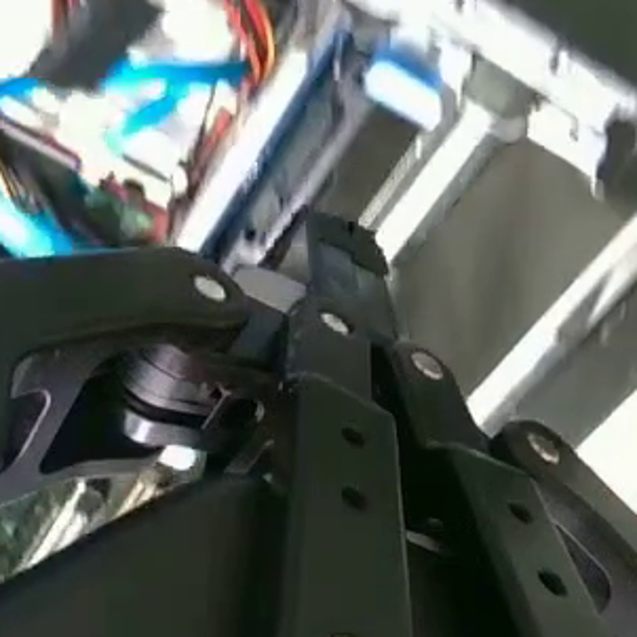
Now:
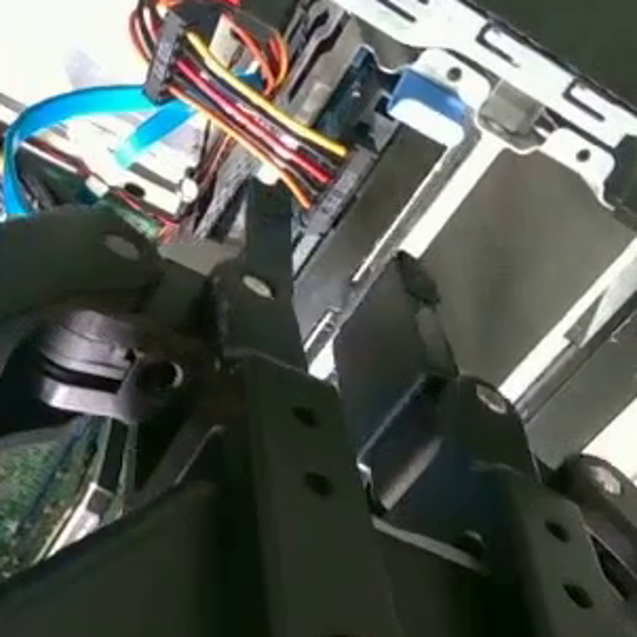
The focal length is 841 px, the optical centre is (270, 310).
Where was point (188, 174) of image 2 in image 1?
[181, 164]
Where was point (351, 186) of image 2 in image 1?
[328, 168]
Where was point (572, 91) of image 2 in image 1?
[557, 64]
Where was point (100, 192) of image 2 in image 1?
[91, 185]
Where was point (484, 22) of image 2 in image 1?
out of view
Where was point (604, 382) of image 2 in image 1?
[596, 381]
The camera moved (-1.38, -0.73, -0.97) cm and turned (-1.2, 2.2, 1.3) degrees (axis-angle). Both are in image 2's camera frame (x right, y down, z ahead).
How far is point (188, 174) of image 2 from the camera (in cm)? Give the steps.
Same point in image 1: (181, 164)
Lens distortion: small
Without the rotation = (181, 164) rotated by (1.2, -2.2, -1.3) degrees = (144, 147)
Disparity in x = 144 - 188 = -44 px
Pixels from centre = 144 - 270 = -126 px
Depth = (focal length * move right - pixels from centre * move ahead) / disparity = (841 * (-1.38) - (-126) * (-0.97)) / (-44) = (-1160.58 - 122.22) / (-44) = -1282.8 / (-44) = 29.2 cm
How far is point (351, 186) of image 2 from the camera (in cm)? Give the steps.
Same point in image 1: (328, 168)
Lens distortion: small
Without the rotation = (328, 168) rotated by (1.2, -2.2, -1.3) degrees = (292, 149)
Disparity in x = 292 - 351 = -59 px
Pixels from centre = 292 - 270 = 22 px
Depth = (focal length * move right - pixels from centre * move ahead) / disparity = (841 * (-1.38) - 22 * (-0.97)) / (-59) = (-1160.58 - (-21.34)) / (-59) = -1139.24 / (-59) = 19.3 cm
